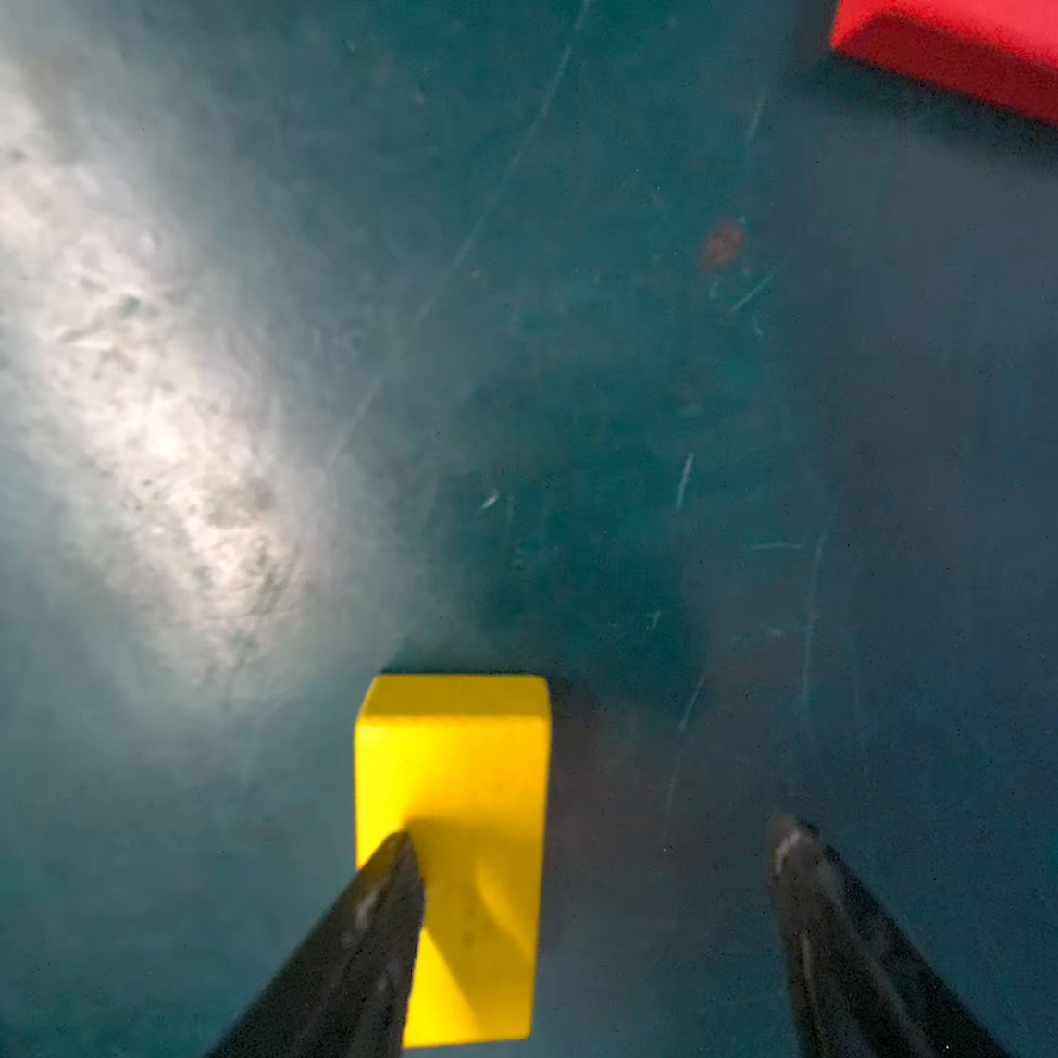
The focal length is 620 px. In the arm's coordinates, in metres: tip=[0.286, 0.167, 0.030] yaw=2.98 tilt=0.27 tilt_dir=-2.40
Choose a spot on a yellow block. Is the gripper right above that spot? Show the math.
Yellow block: pixel (454, 768)
Going straight down, the gripper lands at: (587, 805)
Gap right in the picture ≈ -0.023 m
Gap up in the picture ≈ 0.018 m
Picture right, in the arm's axes = (cos(yaw), sin(yaw)) = (cos(2.98), sin(2.98)) = (-0.987, 0.161)
Picture up, in the arm's axes = (-sin(yaw), cos(yaw)) = (-0.161, -0.987)
Move = gap right * picture right + gap up * picture up = -0.023 * (-0.987, 0.161) + 0.018 * (-0.161, -0.987) = (0.020, -0.021) m
Target = tip + move = (0.286, 0.167) + (0.020, -0.021) = (0.306, 0.146) m
Length of the move = sqrt(0.020^2 + (-0.021)^2) = 0.029 m
Lined up (within 0.02 m)? 0.029 >= 0.02, so no
